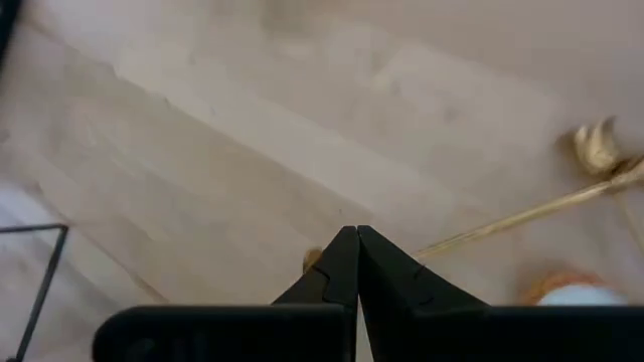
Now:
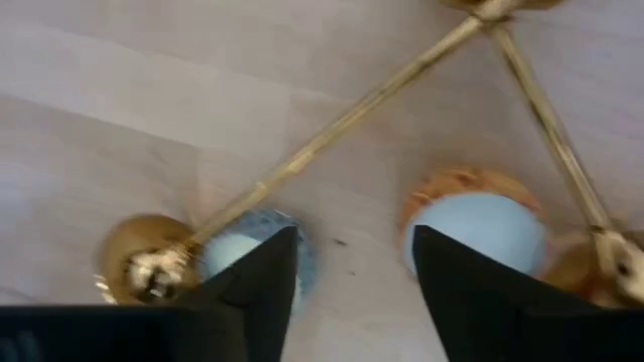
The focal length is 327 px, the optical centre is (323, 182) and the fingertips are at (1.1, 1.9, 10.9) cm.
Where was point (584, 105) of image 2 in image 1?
out of view
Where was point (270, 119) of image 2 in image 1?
[437, 211]
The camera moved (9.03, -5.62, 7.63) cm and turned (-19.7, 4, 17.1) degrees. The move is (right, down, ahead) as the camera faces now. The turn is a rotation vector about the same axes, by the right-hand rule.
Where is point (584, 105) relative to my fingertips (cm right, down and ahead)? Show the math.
Match in image 1: out of view, so can't triangulate
Depth ≈ 13.5 cm
Right of the camera = (x − centre x) × depth / focal length = (584 − 323) × 13.5 / 327 = 10.8 cm
Down from the camera = (y − centre y) × depth / focal length = (105 − 182) × 13.5 / 327 = -3.2 cm
From the fingertips = (right, down, depth) − fingertips = (10.8, -3.2, 13.5) − (1.1, 1.9, 10.9) = (9.7, -5.1, 2.6) cm
Would closing now pinch that exact spot? no
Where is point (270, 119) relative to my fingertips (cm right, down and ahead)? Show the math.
Match in image 1: (437, 211)
Lens distortion: small
Corrected for the turn = (437, 211) rotated by (19.7, -4, -17.1) degrees = (403, 66)
Disparity in x = 403 − 270 = 133 px
Pixels from centre = 403 − 323 = 80 px
Depth = (focal length × move right − pixels from centre × move ahead) / disparity = (327 × 9.03 − 80 × 7.63) / 133 = (2952.81 − 610.4) / 133 = 2342.41 / 133 = 17.6 cm
Right of the camera = (x − centre x) × depth / focal length = (270 − 323) × 17.6 / 327 = -2.9 cm
Down from the camera = (y − centre y) × depth / focal length = (119 − 182) × 17.6 / 327 = -3.4 cm
From the fingertips = (right, down, depth) − fingertips = (-2.9, -3.4, 17.6) − (1.1, 1.9, 10.9) = (-4.0, -5.3, 6.7) cm
Would closing now pinch that exact spot? no
